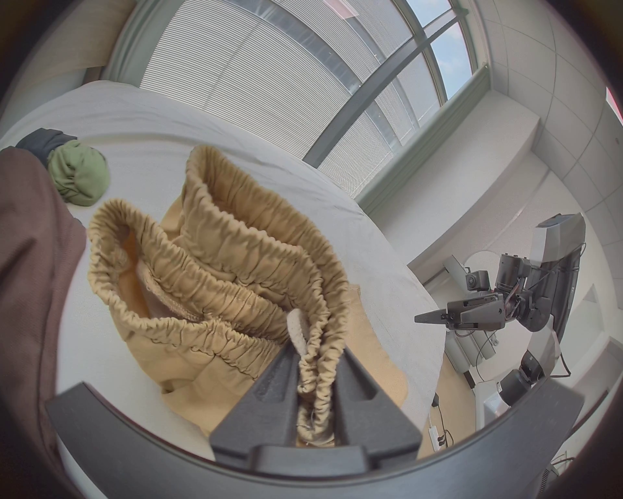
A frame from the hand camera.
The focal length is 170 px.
depth at the surface at (325, 160) = 4.4ft
which farther the surface at (352, 232) or the surface at (372, 162) = the surface at (372, 162)
camera-to-surface at (350, 165) distance = 4.9ft
the surface at (352, 232) ↔ the surface at (259, 145) distance = 2.0ft
the surface at (346, 174) observed depth = 5.1ft
